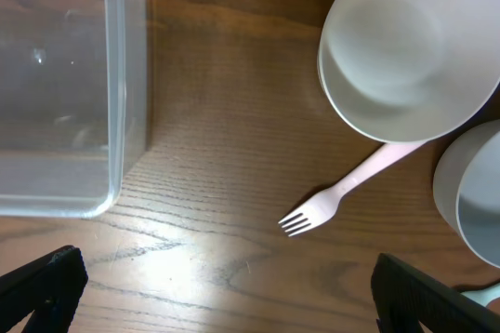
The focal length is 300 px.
the white cup at pixel 480,170 separation from fingertips: 270 millimeters.
fingertip advance needed to reach the white utensil at pixel 316,211: 144 millimeters.
sideways move to the white utensil at pixel 316,211: 77 millimeters right.
